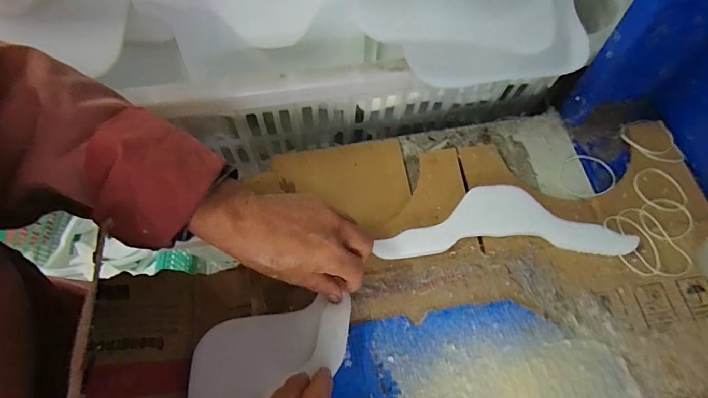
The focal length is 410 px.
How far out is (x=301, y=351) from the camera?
38.3 cm

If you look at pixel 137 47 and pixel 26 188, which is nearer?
pixel 26 188

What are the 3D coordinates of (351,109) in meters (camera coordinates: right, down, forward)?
(-0.004, -0.110, 0.503)

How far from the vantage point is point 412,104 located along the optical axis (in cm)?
51.8

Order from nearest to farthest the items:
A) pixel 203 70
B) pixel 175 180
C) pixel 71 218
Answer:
pixel 175 180 < pixel 203 70 < pixel 71 218

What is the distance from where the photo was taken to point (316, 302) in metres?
0.394

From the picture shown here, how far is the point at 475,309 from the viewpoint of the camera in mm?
390

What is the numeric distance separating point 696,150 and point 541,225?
214 mm

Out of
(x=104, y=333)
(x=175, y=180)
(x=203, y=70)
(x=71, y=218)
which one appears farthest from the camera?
(x=71, y=218)

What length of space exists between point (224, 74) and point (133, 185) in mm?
166

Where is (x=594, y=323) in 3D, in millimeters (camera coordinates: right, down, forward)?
(227, 118, 385)

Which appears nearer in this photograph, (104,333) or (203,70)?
(104,333)

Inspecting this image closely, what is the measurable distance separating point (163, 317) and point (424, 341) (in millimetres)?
254

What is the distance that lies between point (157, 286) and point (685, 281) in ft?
1.704

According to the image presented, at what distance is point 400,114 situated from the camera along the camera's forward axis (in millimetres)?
526

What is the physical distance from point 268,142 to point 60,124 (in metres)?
0.251

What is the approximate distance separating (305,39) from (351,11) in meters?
0.059

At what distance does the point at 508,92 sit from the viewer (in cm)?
52.9

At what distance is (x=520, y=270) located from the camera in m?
0.407

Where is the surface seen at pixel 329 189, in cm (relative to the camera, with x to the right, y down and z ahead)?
(-2.7, -1.1, 46.2)

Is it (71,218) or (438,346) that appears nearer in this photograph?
(438,346)

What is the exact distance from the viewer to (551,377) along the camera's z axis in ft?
1.167

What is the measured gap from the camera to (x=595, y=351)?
37.0 cm
